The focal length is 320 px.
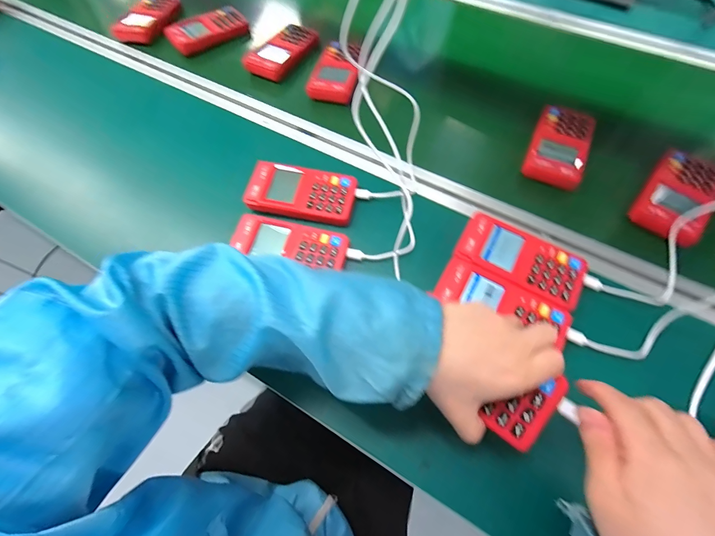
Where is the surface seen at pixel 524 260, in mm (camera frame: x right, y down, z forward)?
(188, -8, 362)

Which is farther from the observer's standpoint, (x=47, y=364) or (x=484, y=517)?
(x=484, y=517)

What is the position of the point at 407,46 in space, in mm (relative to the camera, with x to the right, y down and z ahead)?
(176, -777, 1123)

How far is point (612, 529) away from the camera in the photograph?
196 mm

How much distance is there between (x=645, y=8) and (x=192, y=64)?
0.839 m

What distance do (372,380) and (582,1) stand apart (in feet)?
2.688

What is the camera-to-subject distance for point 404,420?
0.318 m

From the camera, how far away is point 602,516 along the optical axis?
7.94 inches

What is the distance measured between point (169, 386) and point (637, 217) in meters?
0.527

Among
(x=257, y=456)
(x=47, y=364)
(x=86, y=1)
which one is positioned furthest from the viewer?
(x=86, y=1)

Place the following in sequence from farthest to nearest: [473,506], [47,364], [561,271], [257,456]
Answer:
[257,456] > [561,271] > [473,506] > [47,364]

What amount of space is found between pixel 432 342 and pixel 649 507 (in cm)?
15.2

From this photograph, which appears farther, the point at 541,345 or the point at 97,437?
the point at 541,345

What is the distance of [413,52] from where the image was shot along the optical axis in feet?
3.681

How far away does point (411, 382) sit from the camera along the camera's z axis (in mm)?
227

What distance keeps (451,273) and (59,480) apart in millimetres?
335

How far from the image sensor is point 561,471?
259 millimetres

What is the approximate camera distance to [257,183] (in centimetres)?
41.7

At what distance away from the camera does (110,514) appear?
18.1cm

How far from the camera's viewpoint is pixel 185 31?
1.923ft

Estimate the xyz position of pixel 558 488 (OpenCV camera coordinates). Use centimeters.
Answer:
(16.0, 17.6, 25.6)
